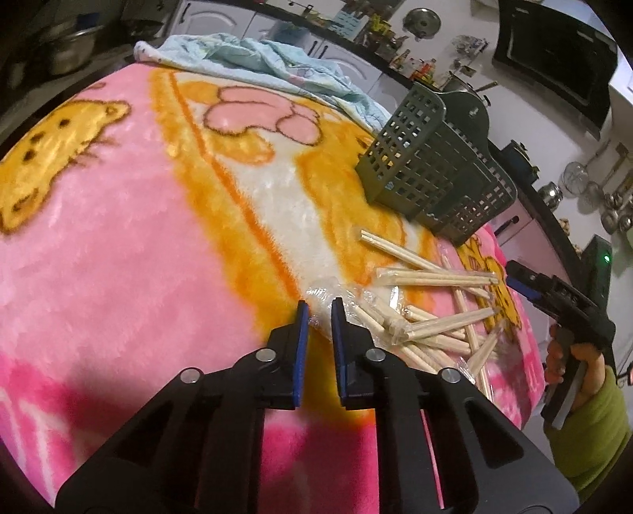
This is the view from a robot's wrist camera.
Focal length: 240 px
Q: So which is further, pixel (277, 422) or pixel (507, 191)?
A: pixel (507, 191)
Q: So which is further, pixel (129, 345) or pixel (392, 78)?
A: pixel (392, 78)
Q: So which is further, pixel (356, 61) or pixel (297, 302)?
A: pixel (356, 61)
